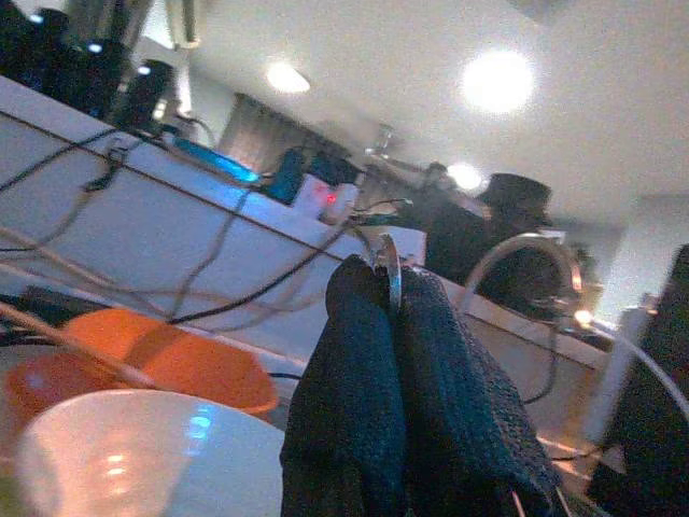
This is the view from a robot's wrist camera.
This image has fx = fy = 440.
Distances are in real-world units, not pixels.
measured distance the spot at pixel 283,306 to the spot at pixel 135,99 - 0.32 m.
the spot at pixel 610,394 depth (from camera) - 0.68 m.
real distance the spot at pixel 574,290 to the spot at pixel 610,394 - 0.32 m.
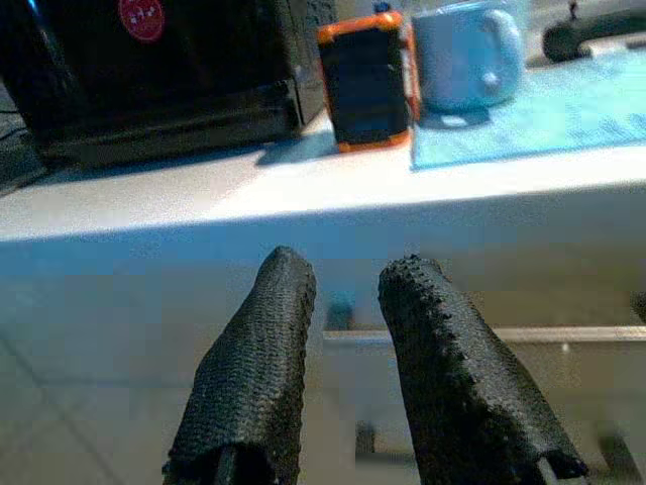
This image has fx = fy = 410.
measured distance the spot at pixel 175,462 to the spot at pixel 72,250 - 0.27 m.
the spot at pixel 544,150 depth (from camera) - 0.22 m.
real distance the spot at pixel 85,464 to the spot at pixel 157,205 - 0.37 m.
